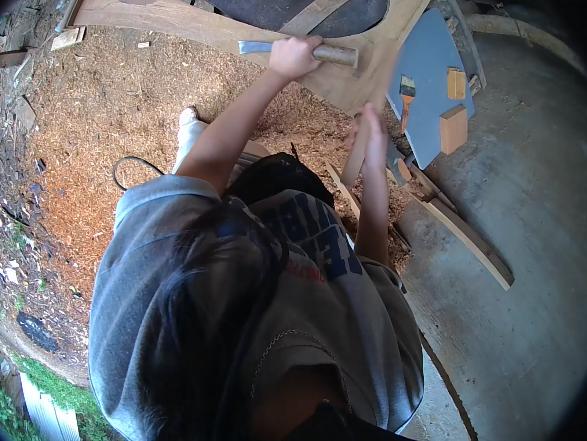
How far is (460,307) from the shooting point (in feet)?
2.10

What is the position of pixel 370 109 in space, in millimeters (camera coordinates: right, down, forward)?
(126, -178, 315)

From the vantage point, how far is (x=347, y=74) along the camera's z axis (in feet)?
1.31

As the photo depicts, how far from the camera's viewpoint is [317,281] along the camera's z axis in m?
0.22

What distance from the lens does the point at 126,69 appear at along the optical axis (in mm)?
707

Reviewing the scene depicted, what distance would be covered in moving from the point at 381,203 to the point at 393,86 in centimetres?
39.0

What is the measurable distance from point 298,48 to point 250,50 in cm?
10.1

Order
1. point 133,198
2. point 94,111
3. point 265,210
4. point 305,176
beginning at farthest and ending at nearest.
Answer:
point 94,111, point 305,176, point 265,210, point 133,198

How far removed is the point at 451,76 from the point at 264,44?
614mm

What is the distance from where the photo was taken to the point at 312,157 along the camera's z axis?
106.4 centimetres

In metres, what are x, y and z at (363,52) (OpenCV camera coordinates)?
(0.161, -0.364, 0.372)

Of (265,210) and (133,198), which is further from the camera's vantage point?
(265,210)

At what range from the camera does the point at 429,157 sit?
686 mm

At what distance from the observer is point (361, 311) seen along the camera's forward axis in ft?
0.68

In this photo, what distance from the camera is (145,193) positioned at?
188mm

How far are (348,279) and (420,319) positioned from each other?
30.37 inches

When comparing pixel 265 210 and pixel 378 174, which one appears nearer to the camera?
pixel 265 210

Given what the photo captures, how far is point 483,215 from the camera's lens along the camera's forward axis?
0.70 m

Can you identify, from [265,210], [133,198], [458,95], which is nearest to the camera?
[133,198]

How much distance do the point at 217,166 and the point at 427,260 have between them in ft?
3.00

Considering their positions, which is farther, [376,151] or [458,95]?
[458,95]

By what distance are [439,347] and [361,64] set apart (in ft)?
3.10

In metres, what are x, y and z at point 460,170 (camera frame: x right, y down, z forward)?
(0.814, -0.242, 0.851)
